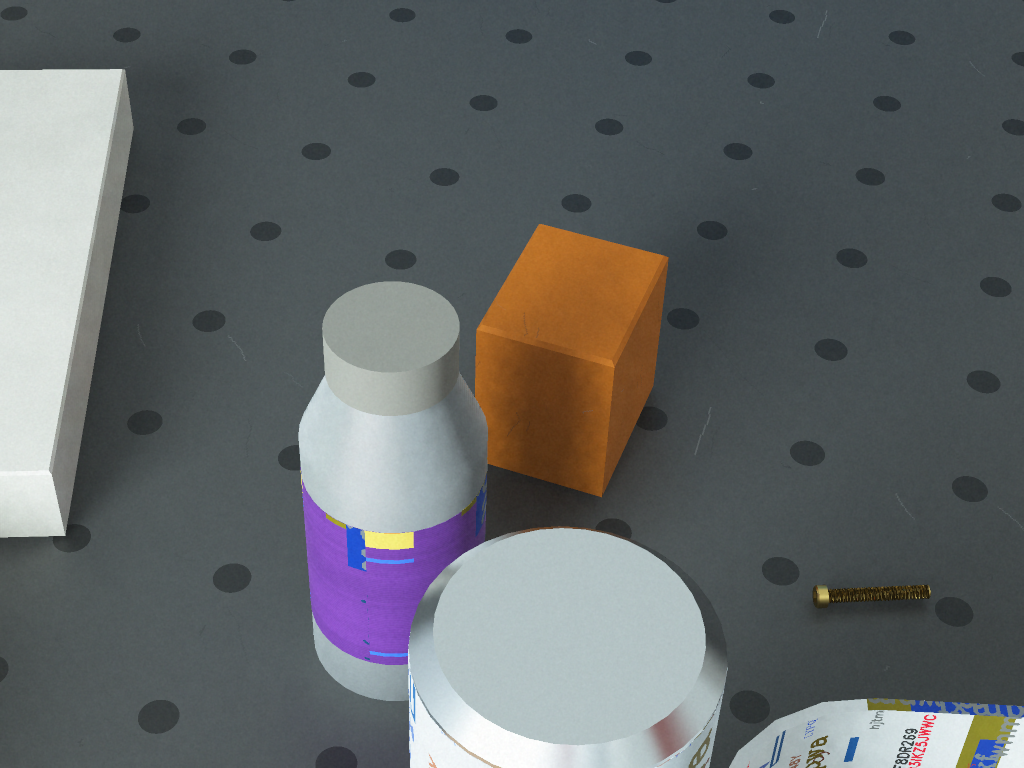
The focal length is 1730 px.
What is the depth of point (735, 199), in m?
0.591
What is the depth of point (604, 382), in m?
0.458
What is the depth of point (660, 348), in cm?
53.5
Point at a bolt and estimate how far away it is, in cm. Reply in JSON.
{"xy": [868, 594], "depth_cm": 46.1}
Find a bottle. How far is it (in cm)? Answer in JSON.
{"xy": [387, 477], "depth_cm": 38.3}
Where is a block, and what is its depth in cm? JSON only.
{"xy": [569, 357], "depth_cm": 45.6}
